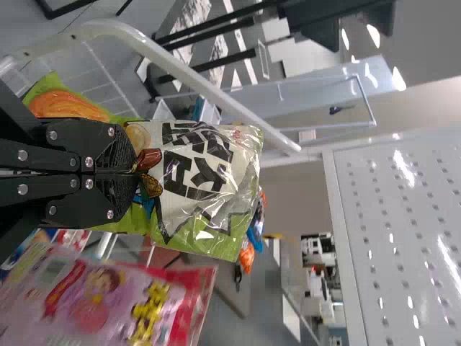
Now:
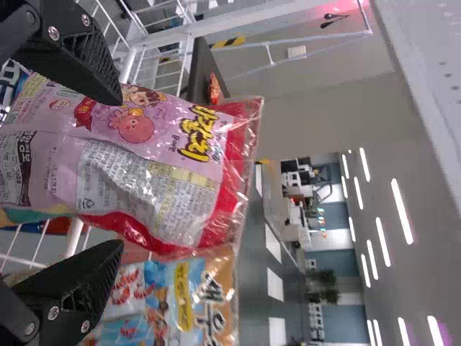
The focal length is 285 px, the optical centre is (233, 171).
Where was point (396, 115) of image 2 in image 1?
hidden
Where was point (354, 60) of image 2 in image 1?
hidden
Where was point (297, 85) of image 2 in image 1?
[306, 168]
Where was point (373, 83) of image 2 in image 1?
hidden
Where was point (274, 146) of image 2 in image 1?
[286, 223]
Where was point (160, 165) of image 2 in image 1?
out of view
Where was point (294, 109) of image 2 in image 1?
[305, 190]
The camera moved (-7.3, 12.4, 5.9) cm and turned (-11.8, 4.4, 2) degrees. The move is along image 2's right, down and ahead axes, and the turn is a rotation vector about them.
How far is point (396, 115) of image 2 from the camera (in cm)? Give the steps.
In image 1: hidden, so can't triangulate
Depth: about 181.7 cm
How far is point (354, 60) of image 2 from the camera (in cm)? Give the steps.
In image 1: hidden, so can't triangulate
Depth: about 164.9 cm
